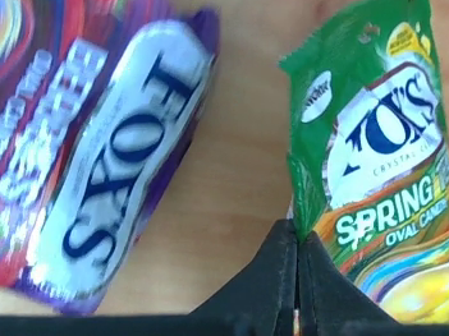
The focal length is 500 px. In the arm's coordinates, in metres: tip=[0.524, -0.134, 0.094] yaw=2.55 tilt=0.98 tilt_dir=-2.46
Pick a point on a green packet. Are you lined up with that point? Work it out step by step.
Green packet: pixel (375, 179)
Where the gripper would land if lowered straight down: (231, 222)
Offset right in the picture: about 0.025 m
Offset up in the picture: about 0.018 m
Picture right, in the arm's axes = (cos(yaw), sin(yaw)) = (cos(2.55), sin(2.55)) = (-0.830, 0.558)
Picture up, in the arm's axes = (-sin(yaw), cos(yaw)) = (-0.558, -0.830)
Move = offset right * picture right + offset up * picture up = 0.025 * (-0.830, 0.558) + 0.018 * (-0.558, -0.830) = (-0.031, -0.001) m
Target = tip + move = (0.524, -0.134) + (-0.031, -0.001) = (0.493, -0.135) m
Length of the move = sqrt((-0.031)^2 + (-0.001)^2) = 0.031 m
Lined up (within 0.02 m)? 0.031 >= 0.02, so no
